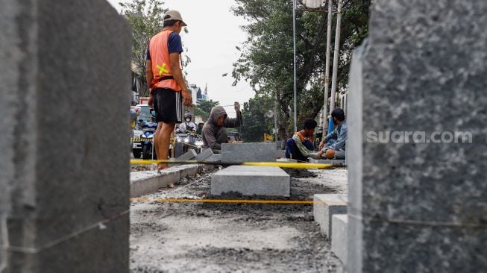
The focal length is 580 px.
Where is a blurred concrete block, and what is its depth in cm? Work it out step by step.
Pixel: (339, 236)
Opposite edges: (339, 214), (344, 264)
Apparent span = sqrt((344 - 339)^2 + (264 - 214)^2) = 50 px
Actual span: about 18.1 cm
Depth = focal length * actual span / apparent span = 580 * 18.1 / 50 = 210.0 cm
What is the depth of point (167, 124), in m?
3.727
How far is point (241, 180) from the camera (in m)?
3.235
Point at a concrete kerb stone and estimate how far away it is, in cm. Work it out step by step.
Pixel: (251, 181)
Opposite edges: (211, 180), (290, 182)
Apparent span = sqrt((290 - 211)^2 + (182 - 180)^2) = 79 px
Actual span: about 44.3 cm
Depth = focal length * actual span / apparent span = 580 * 44.3 / 79 = 325.2 cm
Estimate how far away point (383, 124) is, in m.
1.637
